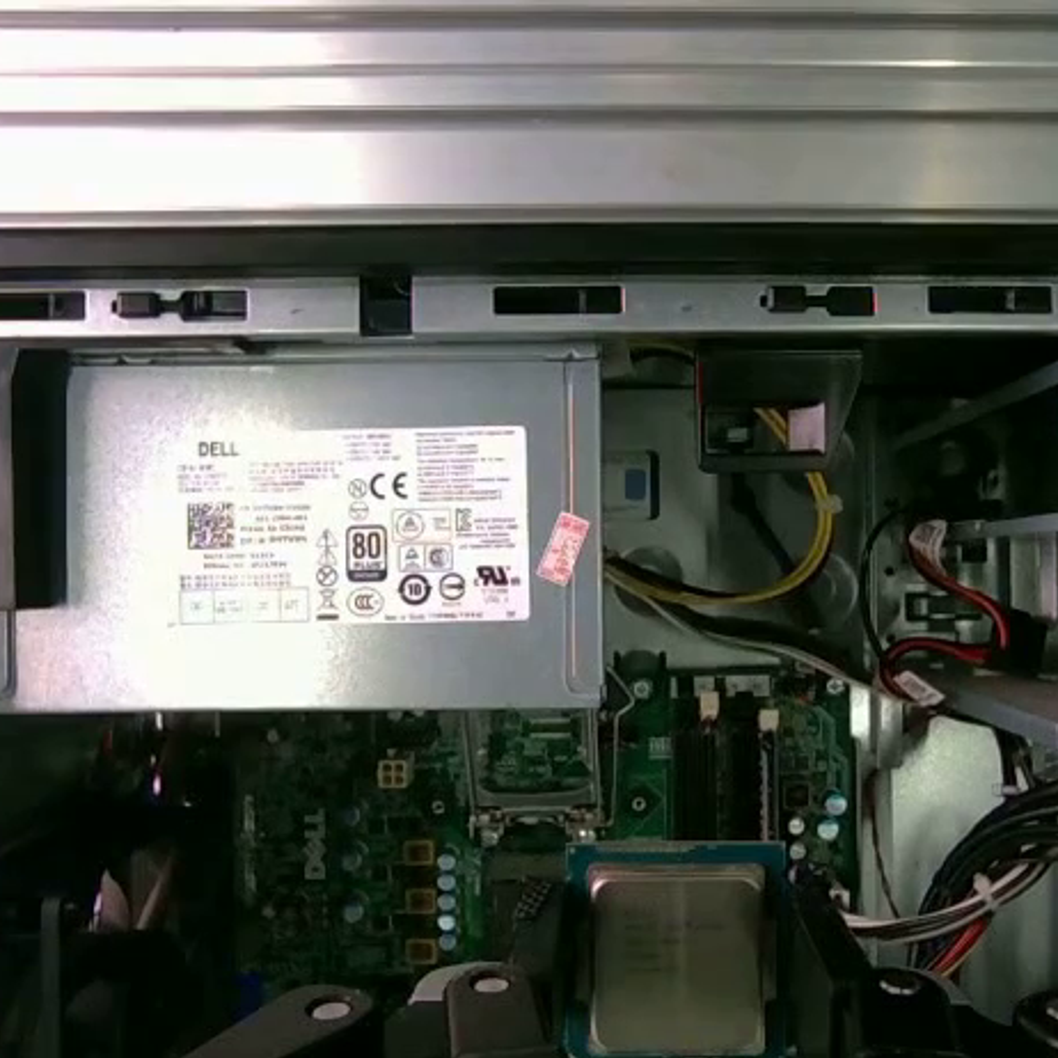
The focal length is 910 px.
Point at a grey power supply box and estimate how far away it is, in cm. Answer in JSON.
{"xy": [308, 527], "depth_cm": 19.8}
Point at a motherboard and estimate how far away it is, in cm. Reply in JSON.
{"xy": [399, 837], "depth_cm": 33.8}
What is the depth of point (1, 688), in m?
0.20
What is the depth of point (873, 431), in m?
0.35
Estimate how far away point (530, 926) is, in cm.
13.5
